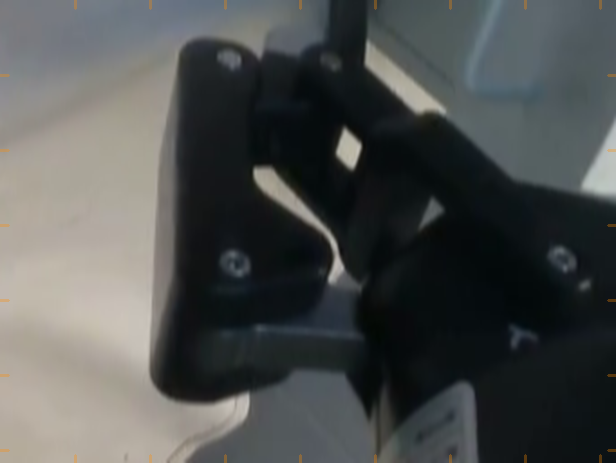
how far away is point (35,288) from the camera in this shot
about 24.4 inches
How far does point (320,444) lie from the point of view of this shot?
about 59.0 inches
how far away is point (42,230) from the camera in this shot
about 23.3 inches
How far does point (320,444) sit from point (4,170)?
about 40.1 inches
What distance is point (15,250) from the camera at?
about 23.2 inches
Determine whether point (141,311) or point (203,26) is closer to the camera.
point (203,26)
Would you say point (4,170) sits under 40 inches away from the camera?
yes
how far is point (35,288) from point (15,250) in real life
about 1.4 inches
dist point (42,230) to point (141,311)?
about 4.9 inches
